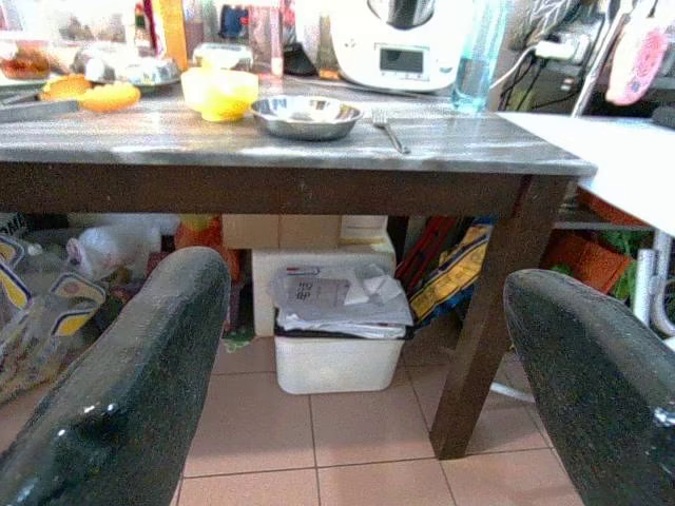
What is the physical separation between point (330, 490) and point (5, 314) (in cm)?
80.7

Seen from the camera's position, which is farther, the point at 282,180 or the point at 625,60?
the point at 625,60

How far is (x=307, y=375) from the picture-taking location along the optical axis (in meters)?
1.054

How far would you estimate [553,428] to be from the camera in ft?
0.275

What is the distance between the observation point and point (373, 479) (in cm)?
91.7

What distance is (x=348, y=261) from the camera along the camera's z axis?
112.1 centimetres

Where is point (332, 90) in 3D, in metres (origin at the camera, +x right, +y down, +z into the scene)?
(-0.016, -0.333, 0.880)

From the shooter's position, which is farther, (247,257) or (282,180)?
(247,257)

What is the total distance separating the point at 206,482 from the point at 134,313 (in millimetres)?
968

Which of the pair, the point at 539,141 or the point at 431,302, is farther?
the point at 431,302

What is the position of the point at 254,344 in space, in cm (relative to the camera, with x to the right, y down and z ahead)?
(-24.9, 26.8, 124.5)

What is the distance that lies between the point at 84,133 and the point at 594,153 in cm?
68.0

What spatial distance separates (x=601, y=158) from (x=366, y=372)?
2.322 ft

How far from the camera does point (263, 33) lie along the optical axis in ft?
2.985

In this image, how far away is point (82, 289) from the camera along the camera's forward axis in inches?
40.99

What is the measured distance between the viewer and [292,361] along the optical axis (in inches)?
39.98

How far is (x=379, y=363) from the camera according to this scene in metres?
1.049

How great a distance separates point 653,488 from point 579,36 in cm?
109.8

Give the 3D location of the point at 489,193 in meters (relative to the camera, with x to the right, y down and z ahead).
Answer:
(0.207, -0.082, 0.594)

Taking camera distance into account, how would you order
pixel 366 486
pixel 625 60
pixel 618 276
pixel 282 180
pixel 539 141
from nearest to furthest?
pixel 282 180 < pixel 539 141 < pixel 625 60 < pixel 366 486 < pixel 618 276

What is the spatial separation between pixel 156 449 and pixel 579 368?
0.235ft

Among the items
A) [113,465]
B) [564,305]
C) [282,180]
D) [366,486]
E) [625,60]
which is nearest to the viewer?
[113,465]

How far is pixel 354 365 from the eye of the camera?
3.419 feet
